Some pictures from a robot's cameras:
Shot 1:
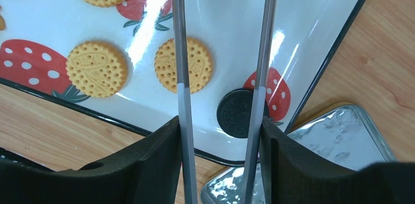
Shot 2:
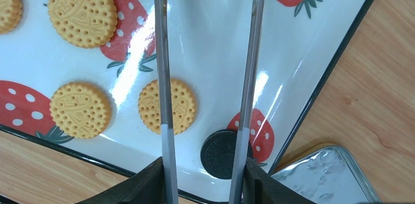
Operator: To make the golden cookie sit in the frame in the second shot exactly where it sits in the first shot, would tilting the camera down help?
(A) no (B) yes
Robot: (B)
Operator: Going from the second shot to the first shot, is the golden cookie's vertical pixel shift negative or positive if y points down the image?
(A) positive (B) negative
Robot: (B)
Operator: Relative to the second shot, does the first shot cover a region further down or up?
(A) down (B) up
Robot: (A)
